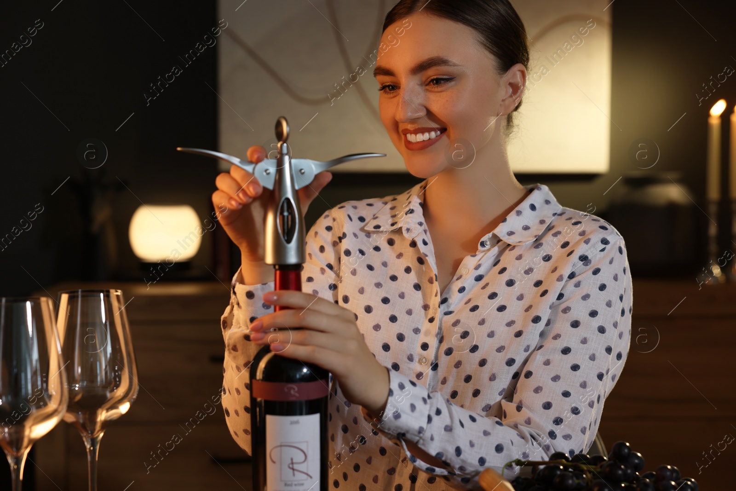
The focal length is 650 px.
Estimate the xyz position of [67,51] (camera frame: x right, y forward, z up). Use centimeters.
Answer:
(-116, 250, 75)

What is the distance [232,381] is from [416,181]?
1.66 m

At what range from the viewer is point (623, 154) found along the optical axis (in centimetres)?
266

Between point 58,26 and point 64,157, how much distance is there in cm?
50

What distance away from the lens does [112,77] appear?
2.51 metres

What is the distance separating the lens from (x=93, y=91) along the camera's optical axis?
8.23 ft

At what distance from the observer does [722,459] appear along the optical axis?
7.43 ft

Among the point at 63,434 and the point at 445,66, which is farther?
the point at 63,434

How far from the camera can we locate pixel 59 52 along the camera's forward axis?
250 cm

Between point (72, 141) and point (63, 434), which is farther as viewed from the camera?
point (72, 141)

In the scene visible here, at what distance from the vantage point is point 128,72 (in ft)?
8.25

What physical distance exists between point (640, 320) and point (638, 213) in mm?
500

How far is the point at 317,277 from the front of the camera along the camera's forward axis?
1350mm

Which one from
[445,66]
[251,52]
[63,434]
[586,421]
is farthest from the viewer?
[251,52]

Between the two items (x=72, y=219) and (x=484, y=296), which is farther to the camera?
(x=72, y=219)

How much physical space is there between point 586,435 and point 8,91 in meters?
2.44

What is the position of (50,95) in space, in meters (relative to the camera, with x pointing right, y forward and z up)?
(-1.23, 2.50, 0.58)

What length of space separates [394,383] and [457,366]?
0.47 m

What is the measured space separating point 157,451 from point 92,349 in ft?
5.28

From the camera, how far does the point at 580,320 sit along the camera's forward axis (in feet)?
3.65

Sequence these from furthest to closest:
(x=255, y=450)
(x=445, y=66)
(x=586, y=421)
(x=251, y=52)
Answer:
(x=251, y=52), (x=445, y=66), (x=586, y=421), (x=255, y=450)

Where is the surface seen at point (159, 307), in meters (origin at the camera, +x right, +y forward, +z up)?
(-0.69, 2.12, -0.20)

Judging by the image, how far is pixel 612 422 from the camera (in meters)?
2.20
